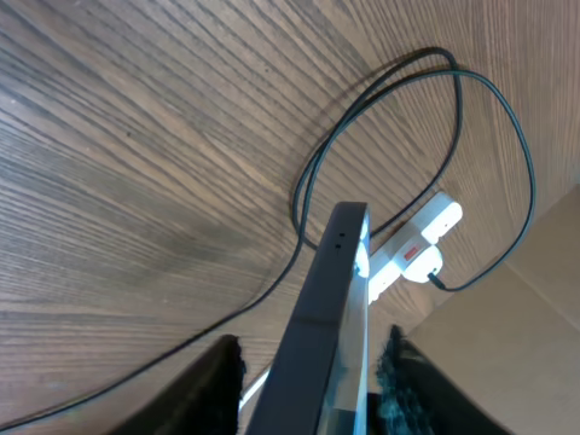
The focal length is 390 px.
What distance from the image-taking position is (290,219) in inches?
14.14

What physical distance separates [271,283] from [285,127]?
187 mm

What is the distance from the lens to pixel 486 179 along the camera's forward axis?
51.3cm

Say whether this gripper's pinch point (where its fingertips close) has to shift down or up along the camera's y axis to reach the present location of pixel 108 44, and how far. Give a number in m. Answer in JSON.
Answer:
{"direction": "up", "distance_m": 0.119}

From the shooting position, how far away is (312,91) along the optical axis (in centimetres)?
27.6

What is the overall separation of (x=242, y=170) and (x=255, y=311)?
19.9 centimetres

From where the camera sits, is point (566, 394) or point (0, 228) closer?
point (0, 228)

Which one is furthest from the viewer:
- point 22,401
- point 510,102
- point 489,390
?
point 489,390

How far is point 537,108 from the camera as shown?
1.481 ft

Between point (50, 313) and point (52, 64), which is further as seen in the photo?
point (50, 313)

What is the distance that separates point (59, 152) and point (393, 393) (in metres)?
0.213

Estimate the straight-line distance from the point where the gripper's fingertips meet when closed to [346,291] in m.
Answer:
0.023

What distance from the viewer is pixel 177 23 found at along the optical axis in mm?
206

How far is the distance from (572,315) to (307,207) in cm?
63.0

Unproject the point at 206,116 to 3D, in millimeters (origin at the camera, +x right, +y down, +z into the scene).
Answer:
(-52, -63, 250)

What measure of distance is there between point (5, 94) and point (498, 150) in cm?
48.7

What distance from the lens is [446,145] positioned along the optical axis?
1.345 feet

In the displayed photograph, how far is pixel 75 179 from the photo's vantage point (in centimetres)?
23.7

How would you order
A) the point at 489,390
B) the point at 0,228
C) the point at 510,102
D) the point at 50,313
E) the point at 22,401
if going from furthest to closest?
1. the point at 489,390
2. the point at 510,102
3. the point at 22,401
4. the point at 50,313
5. the point at 0,228

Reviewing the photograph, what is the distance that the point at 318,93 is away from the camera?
280mm

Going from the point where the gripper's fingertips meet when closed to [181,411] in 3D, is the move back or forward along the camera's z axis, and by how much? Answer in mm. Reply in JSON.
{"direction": "back", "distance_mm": 33}

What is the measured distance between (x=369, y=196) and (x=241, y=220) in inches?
5.59

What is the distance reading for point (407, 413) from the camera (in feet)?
0.248

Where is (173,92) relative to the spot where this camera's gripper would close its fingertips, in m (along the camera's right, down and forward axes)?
(-0.073, -0.105, 0.134)

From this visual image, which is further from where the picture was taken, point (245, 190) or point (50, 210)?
point (245, 190)

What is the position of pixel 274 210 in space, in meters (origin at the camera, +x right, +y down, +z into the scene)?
(-0.012, -0.006, 0.341)

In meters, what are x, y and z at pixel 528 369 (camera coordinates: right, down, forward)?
(0.435, 0.277, 0.679)
